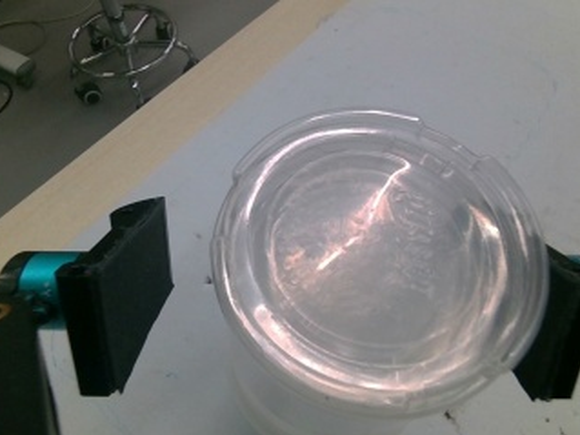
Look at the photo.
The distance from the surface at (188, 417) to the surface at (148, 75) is 118 centimeters.
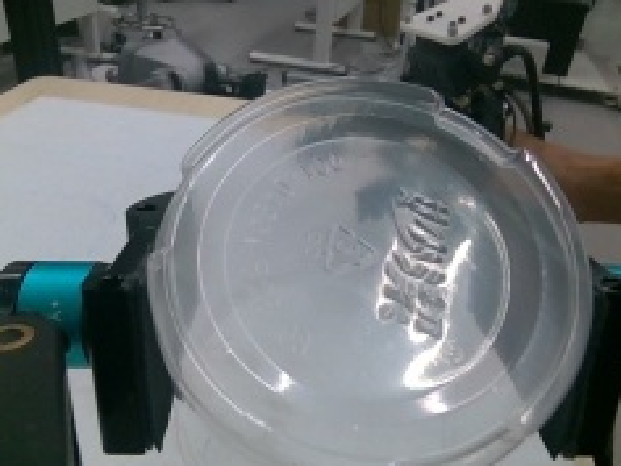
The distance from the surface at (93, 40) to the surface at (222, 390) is 293 centimeters.
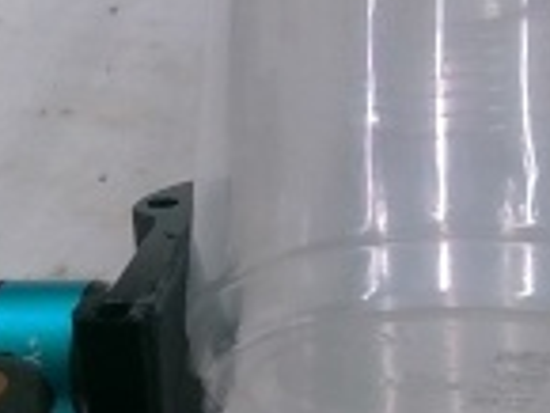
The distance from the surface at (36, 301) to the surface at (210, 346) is 2 centimeters.
